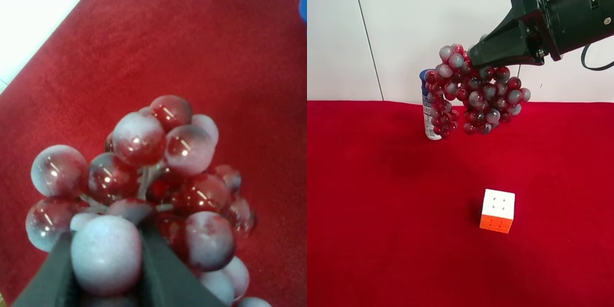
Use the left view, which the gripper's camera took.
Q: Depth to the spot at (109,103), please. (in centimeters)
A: roughly 58.4 centimeters
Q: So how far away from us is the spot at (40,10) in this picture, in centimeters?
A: roughly 71.1 centimeters
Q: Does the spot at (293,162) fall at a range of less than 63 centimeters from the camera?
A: yes
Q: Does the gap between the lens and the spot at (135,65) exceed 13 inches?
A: yes
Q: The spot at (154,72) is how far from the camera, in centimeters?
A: roughly 56.6 centimeters
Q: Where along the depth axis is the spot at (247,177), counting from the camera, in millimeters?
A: roughly 433 millimeters
